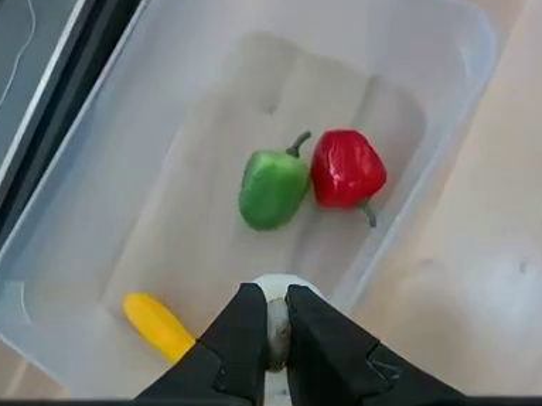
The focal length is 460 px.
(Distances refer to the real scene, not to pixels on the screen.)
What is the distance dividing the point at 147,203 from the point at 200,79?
0.229 ft

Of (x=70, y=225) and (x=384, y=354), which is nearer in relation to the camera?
(x=384, y=354)

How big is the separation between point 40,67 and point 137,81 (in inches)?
46.93

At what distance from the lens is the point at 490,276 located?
0.668 feet

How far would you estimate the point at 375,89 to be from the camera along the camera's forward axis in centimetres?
22.6

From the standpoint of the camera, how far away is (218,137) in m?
0.234

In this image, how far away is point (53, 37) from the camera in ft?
4.095

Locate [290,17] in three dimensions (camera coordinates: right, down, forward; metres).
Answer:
(0.009, -0.094, 0.239)

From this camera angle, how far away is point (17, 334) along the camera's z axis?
0.569 feet

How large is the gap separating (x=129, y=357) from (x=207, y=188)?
0.299 ft

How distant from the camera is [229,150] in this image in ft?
0.762

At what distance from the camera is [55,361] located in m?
0.196

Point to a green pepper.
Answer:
(271, 195)

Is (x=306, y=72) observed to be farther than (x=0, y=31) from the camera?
No

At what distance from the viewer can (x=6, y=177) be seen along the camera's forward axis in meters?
0.232

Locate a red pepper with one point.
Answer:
[346,167]

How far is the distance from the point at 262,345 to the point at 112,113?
0.197m

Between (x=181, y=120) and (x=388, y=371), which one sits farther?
(x=181, y=120)

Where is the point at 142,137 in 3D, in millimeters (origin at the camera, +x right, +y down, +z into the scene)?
(-67, -34, 234)
